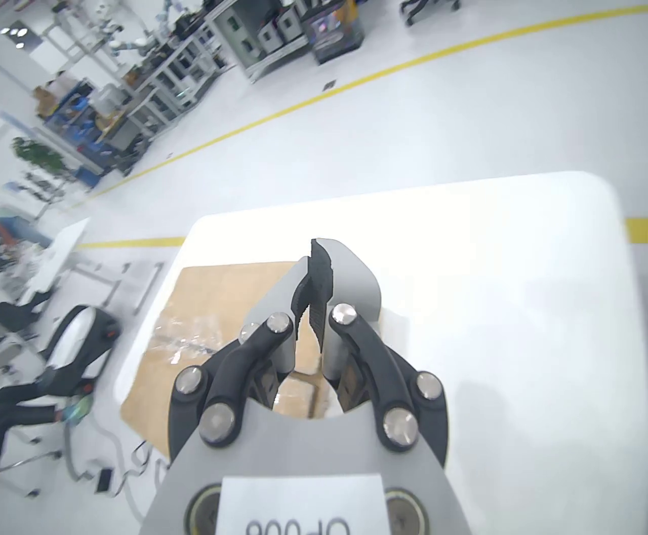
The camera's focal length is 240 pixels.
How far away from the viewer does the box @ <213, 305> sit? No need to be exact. 0.3 metres, roughly.
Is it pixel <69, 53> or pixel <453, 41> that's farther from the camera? Pixel <69, 53>.
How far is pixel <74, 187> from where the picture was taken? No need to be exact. Looks like 4.5 metres.
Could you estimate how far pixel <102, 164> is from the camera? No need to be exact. Its depth is about 4.1 metres.
